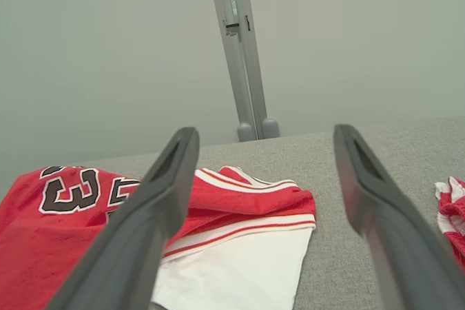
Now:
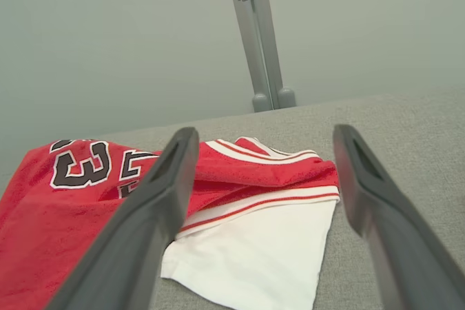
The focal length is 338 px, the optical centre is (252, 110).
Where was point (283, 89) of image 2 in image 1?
[267, 120]
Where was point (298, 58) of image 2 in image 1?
[282, 90]
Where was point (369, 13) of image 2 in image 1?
[348, 50]
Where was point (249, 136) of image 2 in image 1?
[232, 165]
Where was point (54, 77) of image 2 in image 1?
[43, 102]
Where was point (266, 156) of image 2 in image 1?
[248, 184]
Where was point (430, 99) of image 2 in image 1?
[402, 133]
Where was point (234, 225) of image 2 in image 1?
[216, 251]
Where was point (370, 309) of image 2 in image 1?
out of view
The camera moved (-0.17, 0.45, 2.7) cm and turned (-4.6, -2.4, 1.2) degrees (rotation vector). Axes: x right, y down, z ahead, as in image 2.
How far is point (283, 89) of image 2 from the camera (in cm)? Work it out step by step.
Match in image 1: (267, 120)
Lens distortion: small
Corrected for the turn = (267, 120) rotated by (4.6, 2.4, -1.2) degrees = (281, 92)
Parallax in y = 92 - 89 = 3 px, too small to triangulate
Estimated depth ≈ 75.3 cm
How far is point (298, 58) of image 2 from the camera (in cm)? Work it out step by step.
Match in image 1: (282, 90)
Lens distortion: small
Corrected for the turn = (282, 90) rotated by (4.6, 2.4, -1.2) degrees = (296, 62)
Parallax in y = 62 - 58 = 4 px, too small to triangulate
Estimated depth ≈ 71.9 cm
